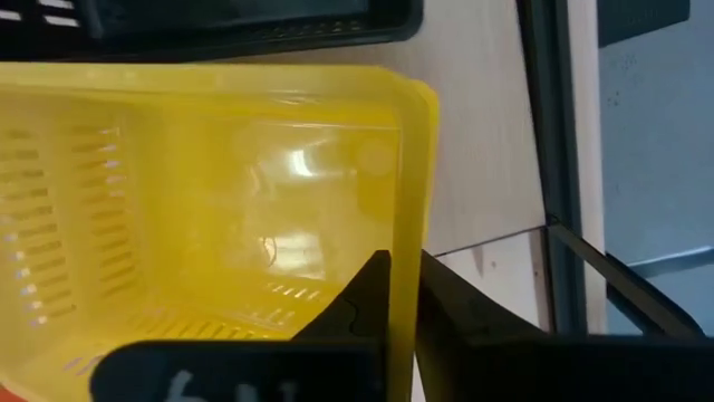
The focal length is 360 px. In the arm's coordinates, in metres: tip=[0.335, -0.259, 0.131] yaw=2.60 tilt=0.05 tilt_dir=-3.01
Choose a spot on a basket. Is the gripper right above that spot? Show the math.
Basket: at (213, 225)
Going straight down, the gripper lands at: (380, 201)
Gap right in the picture ≈ -0.080 m
Gap up in the picture ≈ -0.013 m
Picture right, in the arm's axes = (cos(yaw), sin(yaw)) = (cos(2.60), sin(2.60)) = (-0.857, 0.516)
Picture up, in the arm's axes = (-sin(yaw), cos(yaw)) = (-0.516, -0.857)
Move = gap right × picture right + gap up × picture up = -0.080 × (-0.857, 0.516) + (-0.013) × (-0.516, -0.857) = (0.075, -0.030) m
Goal = tip + move = (0.335, -0.259) + (0.075, -0.030) = (0.410, -0.289) m
Distance to move = √(0.075² + (-0.030)²) = 0.081 m
Lined up (within 0.02 m)? 0.081 ≥ 0.02, so no
